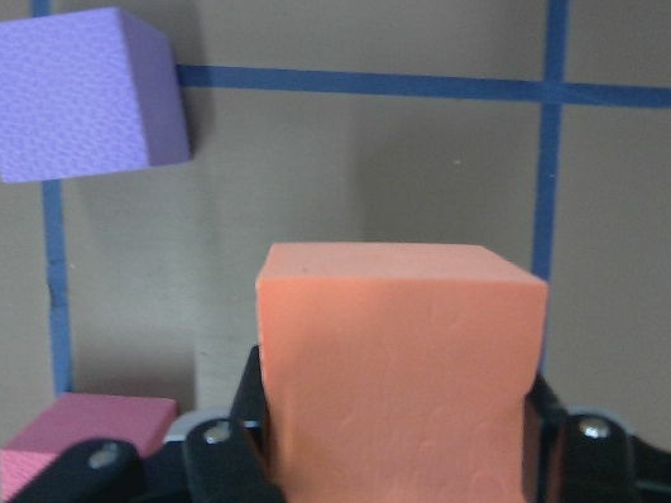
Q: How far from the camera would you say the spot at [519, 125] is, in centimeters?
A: Looks like 27.9 cm.
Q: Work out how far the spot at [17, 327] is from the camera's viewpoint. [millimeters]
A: Maybe 308 mm.
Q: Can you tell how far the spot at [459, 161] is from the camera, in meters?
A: 0.283 m from the camera.
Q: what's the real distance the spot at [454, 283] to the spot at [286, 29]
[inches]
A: I get 7.6 in.
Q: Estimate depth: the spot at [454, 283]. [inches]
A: Close to 4.9 in.
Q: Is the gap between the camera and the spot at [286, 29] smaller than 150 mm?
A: no
